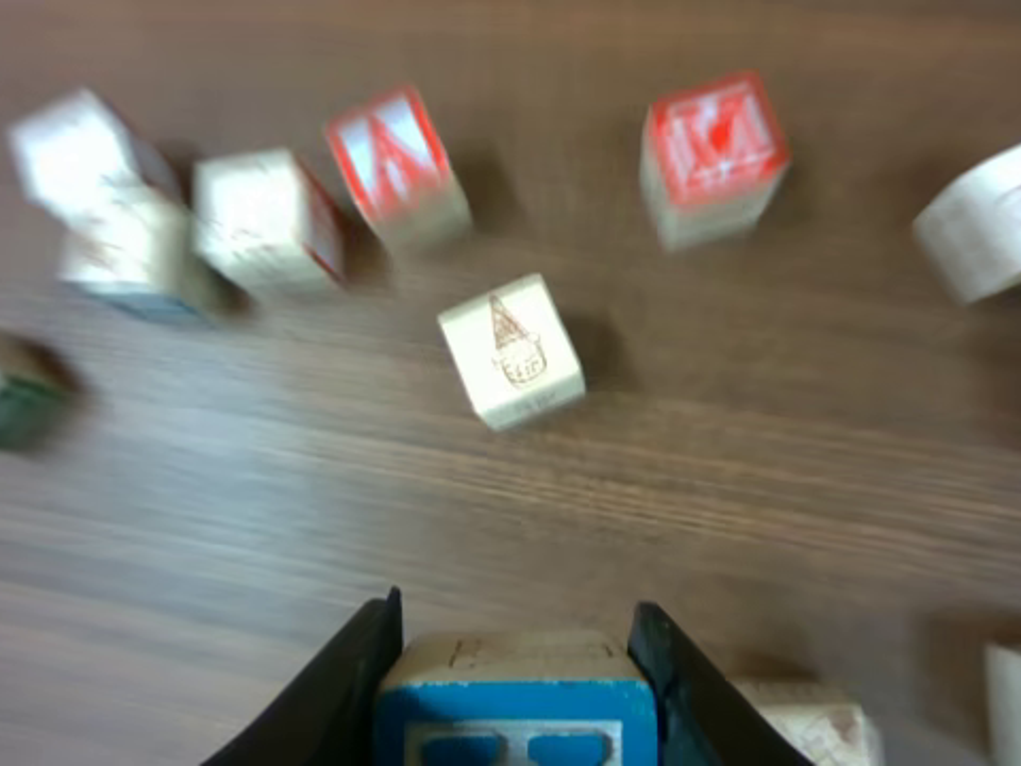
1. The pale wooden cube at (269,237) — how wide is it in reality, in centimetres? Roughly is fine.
4 centimetres
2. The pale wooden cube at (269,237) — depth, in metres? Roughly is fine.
0.21 metres
